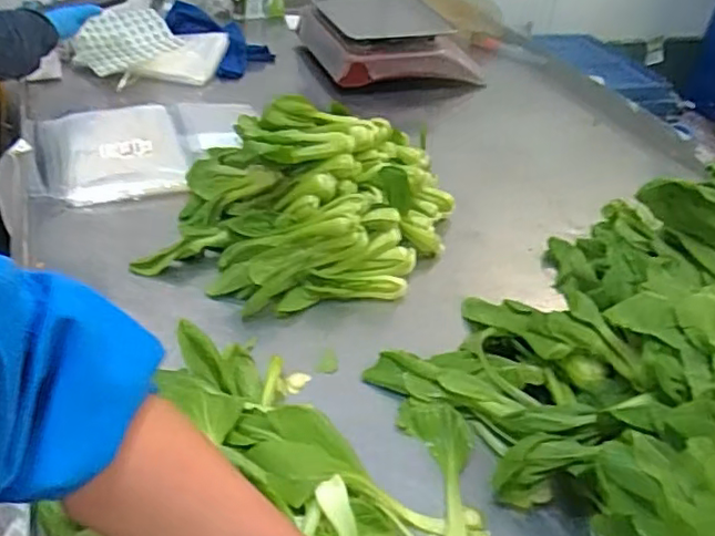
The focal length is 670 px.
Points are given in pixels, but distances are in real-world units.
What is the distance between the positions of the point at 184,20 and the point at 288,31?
9.76 inches

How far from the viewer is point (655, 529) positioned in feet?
1.65

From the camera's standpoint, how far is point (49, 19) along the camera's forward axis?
1.10 metres

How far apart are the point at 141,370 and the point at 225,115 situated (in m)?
0.86

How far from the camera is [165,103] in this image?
3.881ft

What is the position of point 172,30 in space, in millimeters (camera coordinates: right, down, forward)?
(-403, -517, 1429)

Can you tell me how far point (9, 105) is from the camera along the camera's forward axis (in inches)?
42.28

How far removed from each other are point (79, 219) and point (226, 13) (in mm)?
874

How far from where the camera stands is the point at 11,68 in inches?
39.23

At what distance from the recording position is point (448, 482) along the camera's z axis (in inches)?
24.91

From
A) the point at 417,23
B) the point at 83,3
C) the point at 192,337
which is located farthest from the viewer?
the point at 417,23

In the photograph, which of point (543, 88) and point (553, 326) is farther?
point (543, 88)

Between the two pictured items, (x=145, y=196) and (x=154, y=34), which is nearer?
(x=145, y=196)

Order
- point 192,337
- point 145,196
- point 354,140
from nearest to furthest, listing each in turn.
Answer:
point 192,337 → point 354,140 → point 145,196

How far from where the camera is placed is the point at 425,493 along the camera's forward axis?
0.62 m

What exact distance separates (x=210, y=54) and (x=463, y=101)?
1.718 feet

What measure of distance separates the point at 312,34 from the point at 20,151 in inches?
27.60

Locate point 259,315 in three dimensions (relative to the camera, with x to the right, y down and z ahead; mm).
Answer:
(-116, 55, 797)

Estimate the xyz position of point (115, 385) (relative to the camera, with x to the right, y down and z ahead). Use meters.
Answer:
(-0.129, 0.063, 0.355)

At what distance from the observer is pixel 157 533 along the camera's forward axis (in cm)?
36.0

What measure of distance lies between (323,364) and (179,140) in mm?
561

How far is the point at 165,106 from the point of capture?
1171 mm

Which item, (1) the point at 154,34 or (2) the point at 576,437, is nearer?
(2) the point at 576,437
